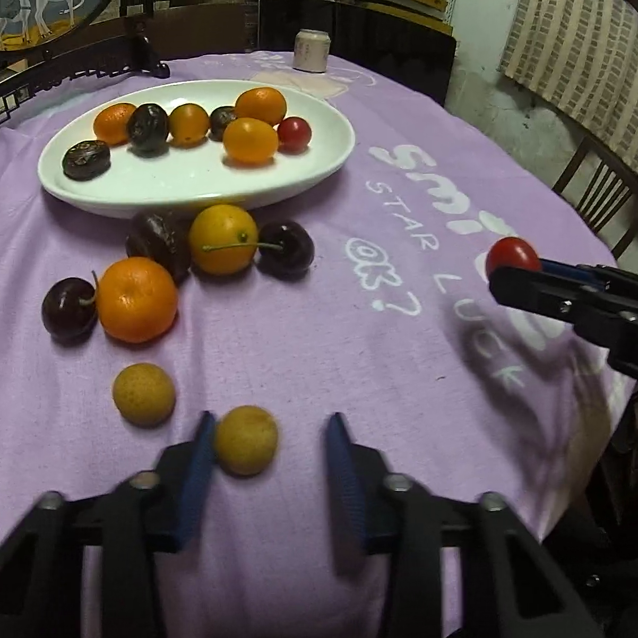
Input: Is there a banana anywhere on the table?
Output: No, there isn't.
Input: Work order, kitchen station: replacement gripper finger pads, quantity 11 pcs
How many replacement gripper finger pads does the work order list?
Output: 11 pcs
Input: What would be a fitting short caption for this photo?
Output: Robot grippers sorting fruit on a table
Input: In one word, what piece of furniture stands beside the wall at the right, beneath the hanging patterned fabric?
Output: Chair
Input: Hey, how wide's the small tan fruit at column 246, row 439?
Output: 22 millimetres or so.
